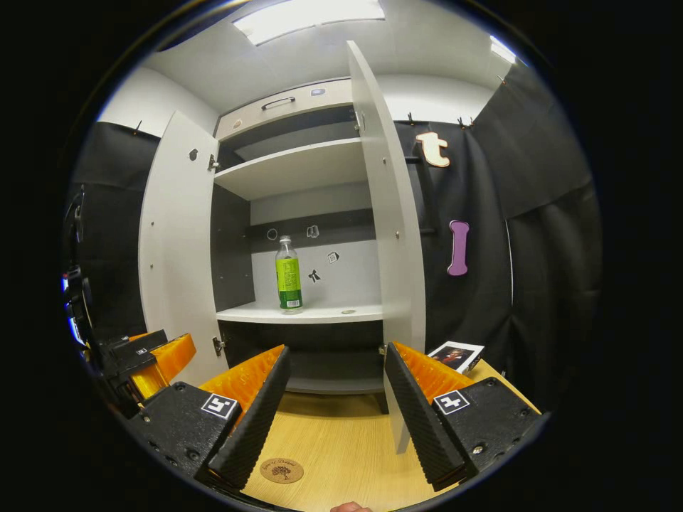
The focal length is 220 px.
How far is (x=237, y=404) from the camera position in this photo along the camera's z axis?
6.1cm

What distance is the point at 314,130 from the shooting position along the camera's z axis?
23.51 inches

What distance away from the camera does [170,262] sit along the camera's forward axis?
1.259 feet

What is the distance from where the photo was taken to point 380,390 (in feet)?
1.360

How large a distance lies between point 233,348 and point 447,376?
684 millimetres

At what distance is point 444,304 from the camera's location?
89.5 centimetres

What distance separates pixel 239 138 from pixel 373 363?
3.080 feet

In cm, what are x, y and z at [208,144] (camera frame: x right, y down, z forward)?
(-40.8, -42.0, 47.7)

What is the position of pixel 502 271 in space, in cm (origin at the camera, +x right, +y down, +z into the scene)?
(82.2, 6.3, 84.3)

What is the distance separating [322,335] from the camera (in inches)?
28.75

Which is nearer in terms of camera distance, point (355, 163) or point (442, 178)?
point (355, 163)

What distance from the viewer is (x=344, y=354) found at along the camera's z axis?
66.2 cm

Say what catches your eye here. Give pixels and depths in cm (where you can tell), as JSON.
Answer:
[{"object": "coaster", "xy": [282, 470]}, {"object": "wooden table", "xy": [337, 441]}, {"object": "bottle", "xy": [288, 277], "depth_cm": 52.0}]

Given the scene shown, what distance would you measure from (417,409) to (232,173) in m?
0.694

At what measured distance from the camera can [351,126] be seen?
1.923ft

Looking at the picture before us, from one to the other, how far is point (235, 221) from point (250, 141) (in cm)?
34.0

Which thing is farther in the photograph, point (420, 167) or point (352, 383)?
point (420, 167)

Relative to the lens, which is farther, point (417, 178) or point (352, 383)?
point (417, 178)
